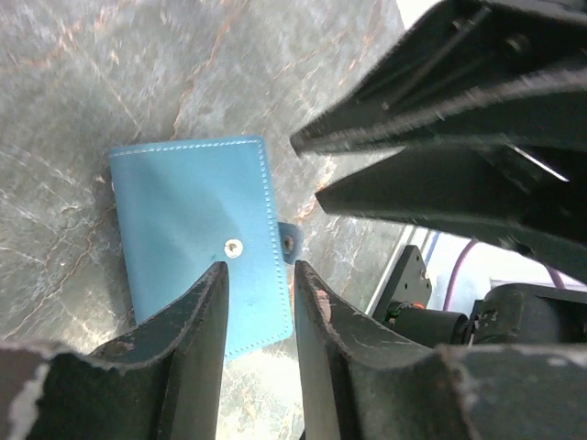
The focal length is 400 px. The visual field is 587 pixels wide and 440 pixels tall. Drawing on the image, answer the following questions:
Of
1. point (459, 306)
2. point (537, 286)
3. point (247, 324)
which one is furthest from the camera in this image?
point (459, 306)

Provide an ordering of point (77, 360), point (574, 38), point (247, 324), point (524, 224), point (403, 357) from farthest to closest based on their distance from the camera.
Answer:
point (247, 324) → point (524, 224) → point (574, 38) → point (403, 357) → point (77, 360)

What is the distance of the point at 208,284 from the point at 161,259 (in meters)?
0.065

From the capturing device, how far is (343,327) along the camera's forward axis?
0.086 meters

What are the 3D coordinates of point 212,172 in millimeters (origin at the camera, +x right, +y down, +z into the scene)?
(-38, -22, 181)

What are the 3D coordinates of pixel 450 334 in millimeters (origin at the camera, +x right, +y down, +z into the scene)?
(123, 90, 321)

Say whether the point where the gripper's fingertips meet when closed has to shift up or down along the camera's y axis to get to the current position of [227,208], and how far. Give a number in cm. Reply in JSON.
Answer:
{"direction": "up", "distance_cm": 2.4}

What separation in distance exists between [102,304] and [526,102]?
0.560 ft

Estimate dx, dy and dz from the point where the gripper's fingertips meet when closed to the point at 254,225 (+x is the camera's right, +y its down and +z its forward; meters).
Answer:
(-0.006, -0.017, 0.045)

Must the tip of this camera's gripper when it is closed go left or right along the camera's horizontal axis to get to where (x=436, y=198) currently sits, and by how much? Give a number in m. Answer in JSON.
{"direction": "right", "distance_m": 0.067}

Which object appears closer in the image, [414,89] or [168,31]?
[414,89]

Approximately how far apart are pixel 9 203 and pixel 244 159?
0.099 metres

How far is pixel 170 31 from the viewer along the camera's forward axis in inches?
7.93

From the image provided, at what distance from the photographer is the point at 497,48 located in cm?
13.3

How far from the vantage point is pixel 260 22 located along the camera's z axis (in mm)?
258

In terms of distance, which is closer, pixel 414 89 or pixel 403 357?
pixel 403 357

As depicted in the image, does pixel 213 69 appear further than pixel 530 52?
Yes

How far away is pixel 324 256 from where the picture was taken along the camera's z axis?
0.304 meters

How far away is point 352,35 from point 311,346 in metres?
0.318

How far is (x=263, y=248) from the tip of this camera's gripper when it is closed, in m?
0.049

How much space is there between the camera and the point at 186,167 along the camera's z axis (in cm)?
17.5

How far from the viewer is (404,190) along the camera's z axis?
165mm

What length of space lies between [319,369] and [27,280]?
0.122 meters

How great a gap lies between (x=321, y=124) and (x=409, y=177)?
0.044 meters

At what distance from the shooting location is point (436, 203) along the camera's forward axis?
154mm

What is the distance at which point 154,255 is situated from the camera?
0.169 m

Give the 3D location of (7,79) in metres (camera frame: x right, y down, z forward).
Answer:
(-0.109, -0.054, 0.143)
